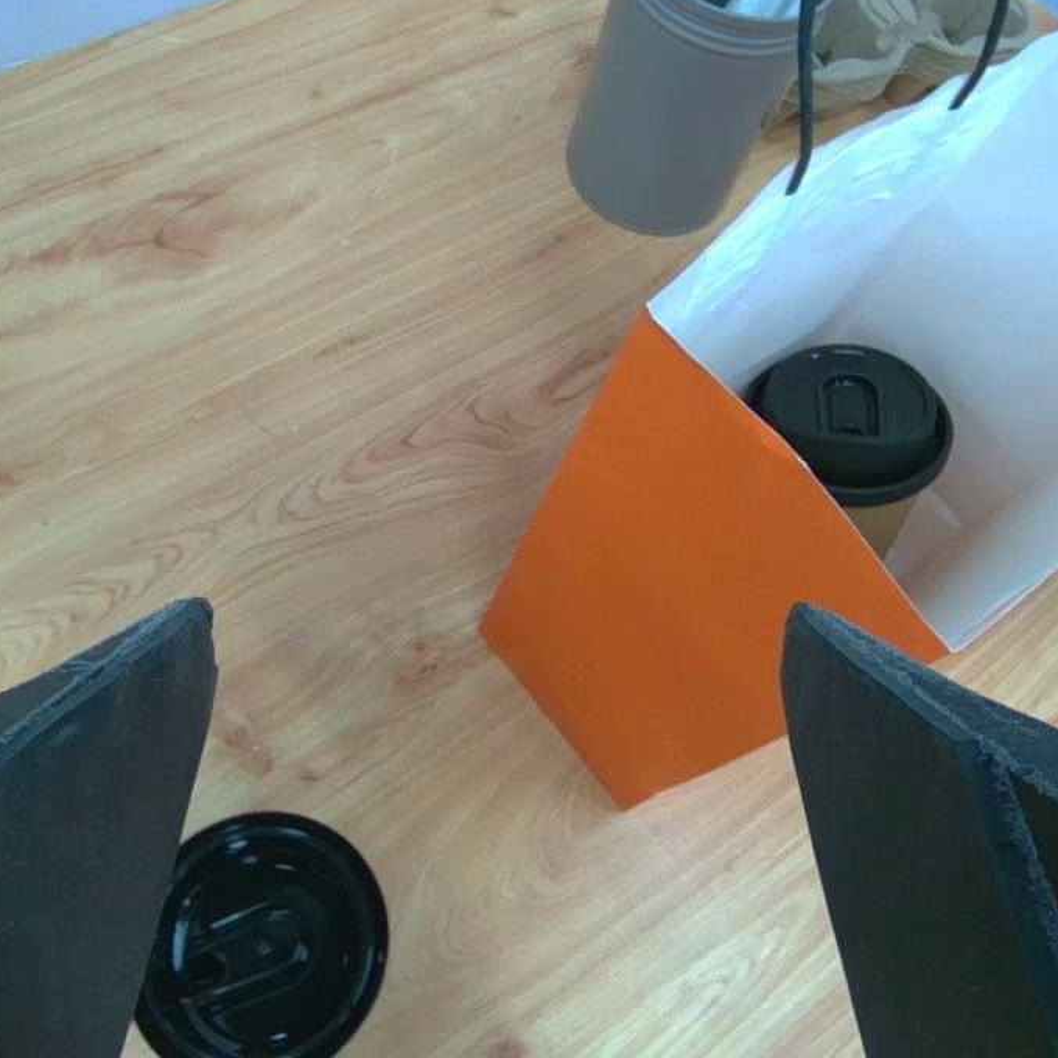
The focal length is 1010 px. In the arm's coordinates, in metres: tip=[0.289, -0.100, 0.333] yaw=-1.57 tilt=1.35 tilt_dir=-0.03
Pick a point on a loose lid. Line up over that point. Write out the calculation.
Loose lid: at (262, 943)
Spot straight below the gripper: (400, 891)
Gap right in the picture ≈ -0.051 m
Gap up in the picture ≈ -0.026 m
Picture right, in the arm's axes = (cos(yaw), sin(yaw)) = (cos(-1.57), sin(-1.57)) = (0.001, -1.000)
Picture up, in the arm's axes = (-sin(yaw), cos(yaw)) = (1.000, 0.001)
Move = gap right × picture right + gap up × picture up = -0.051 × (0.001, -1.000) + (-0.026) × (1.000, 0.001) = (-0.026, 0.051) m
Target = tip + move = (0.289, -0.100) + (-0.026, 0.051) = (0.263, -0.049) m
Distance to move = √((-0.026)² + 0.051²) = 0.057 m
Lined up to begin with (within 0.02 m)? 0.057 ≥ 0.02, so no
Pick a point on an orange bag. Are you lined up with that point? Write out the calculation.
Orange bag: at (662, 602)
Spot straight below the gripper: (400, 891)
Gap right in the picture ≈ 0.073 m
Gap up in the picture ≈ 0.071 m
Picture right, in the arm's axes = (cos(yaw), sin(yaw)) = (cos(-1.57), sin(-1.57)) = (0.001, -1.000)
Picture up, in the arm's axes = (-sin(yaw), cos(yaw)) = (1.000, 0.001)
Move = gap right × picture right + gap up × picture up = 0.073 × (0.001, -1.000) + 0.071 × (1.000, 0.001) = (0.071, -0.073) m
Target = tip + move = (0.289, -0.100) + (0.071, -0.073) = (0.360, -0.173) m
Distance to move = √(0.071² + (-0.073)²) = 0.102 m
Lined up (within 0.02 m)? 0.102 ≥ 0.02, so no
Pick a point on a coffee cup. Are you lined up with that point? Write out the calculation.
Coffee cup: at (851, 439)
Spot straight below the gripper: (400, 891)
Gap right in the picture ≈ 0.167 m
Gap up in the picture ≈ 0.162 m
Picture right, in the arm's axes = (cos(yaw), sin(yaw)) = (cos(-1.57), sin(-1.57)) = (0.001, -1.000)
Picture up, in the arm's axes = (-sin(yaw), cos(yaw)) = (1.000, 0.001)
Move = gap right × picture right + gap up × picture up = 0.167 × (0.001, -1.000) + 0.162 × (1.000, 0.001) = (0.162, -0.167) m
Target = tip + move = (0.289, -0.100) + (0.162, -0.167) = (0.451, -0.267) m
Distance to move = √(0.162² + (-0.167)²) = 0.233 m
Lined up (within 0.02 m)? 0.233 ≥ 0.02, so no
